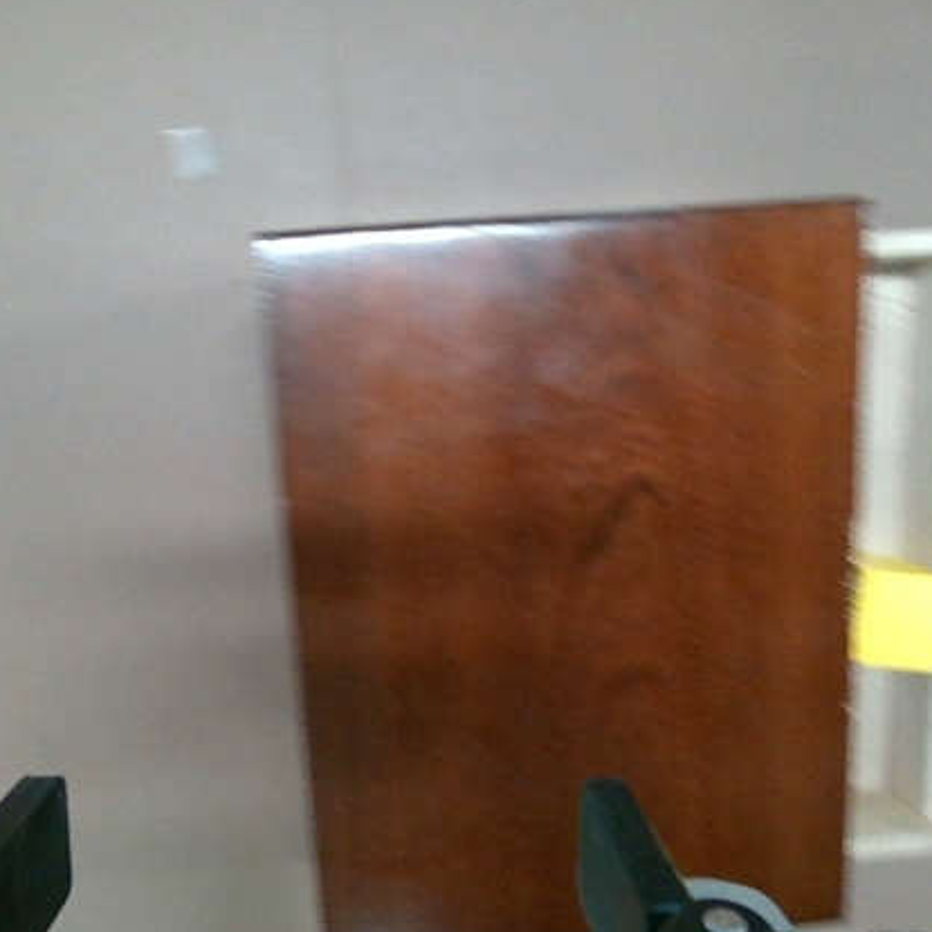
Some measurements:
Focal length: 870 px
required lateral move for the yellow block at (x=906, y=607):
right
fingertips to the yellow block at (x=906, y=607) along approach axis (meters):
0.273
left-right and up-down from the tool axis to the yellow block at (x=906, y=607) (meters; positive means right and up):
[0.278, -0.025]
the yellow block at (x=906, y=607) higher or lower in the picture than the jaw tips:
higher
